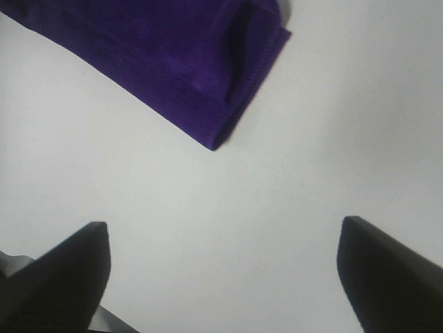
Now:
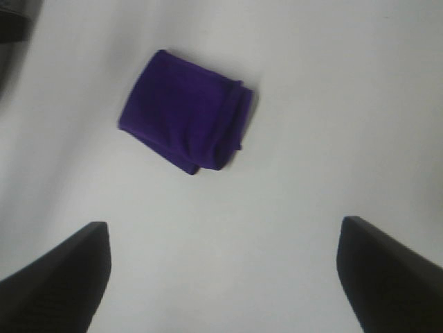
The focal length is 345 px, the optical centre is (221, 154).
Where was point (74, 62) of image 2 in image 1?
out of view
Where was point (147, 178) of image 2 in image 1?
[120, 119]
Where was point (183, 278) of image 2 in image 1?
[176, 259]
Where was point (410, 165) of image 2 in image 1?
out of view
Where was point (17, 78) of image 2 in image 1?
out of view
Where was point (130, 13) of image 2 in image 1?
out of view
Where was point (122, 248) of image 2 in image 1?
[100, 207]
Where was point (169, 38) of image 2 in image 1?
out of view
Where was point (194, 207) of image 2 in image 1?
[186, 169]
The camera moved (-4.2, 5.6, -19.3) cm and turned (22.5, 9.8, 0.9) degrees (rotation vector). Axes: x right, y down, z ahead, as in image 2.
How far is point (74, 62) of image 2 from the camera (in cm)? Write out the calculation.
Match in image 1: out of view, so can't triangulate
Estimated depth: about 53.5 cm
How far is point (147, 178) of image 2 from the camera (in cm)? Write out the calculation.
Match in image 1: (120, 119)
Lens distortion: small
With the camera's turn undone = (120, 119) rotated by (-22.5, -9.8, -0.9) degrees = (46, 263)
Shift in x = 46 - 147 = -101 px
Pixels from centre = 46 - 221 = -175 px
Depth = (focal length * move right - pixels from centre * move ahead) / shift = (345 * (-4.2) - (-175) * (-19.3)) / (-101) = (-1449 - 3377.5) / (-101) = -4826.5 / (-101) = 47.8 cm
